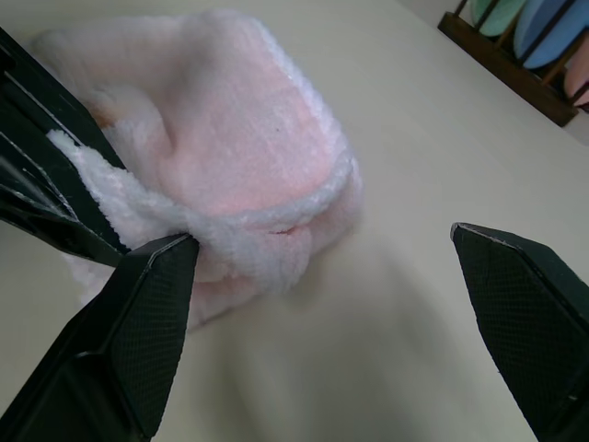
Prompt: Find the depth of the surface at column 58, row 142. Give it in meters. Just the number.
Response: 0.088

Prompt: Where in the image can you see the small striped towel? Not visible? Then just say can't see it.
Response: can't see it

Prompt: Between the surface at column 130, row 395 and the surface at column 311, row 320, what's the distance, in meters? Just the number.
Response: 0.103

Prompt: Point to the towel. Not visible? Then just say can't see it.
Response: column 257, row 156

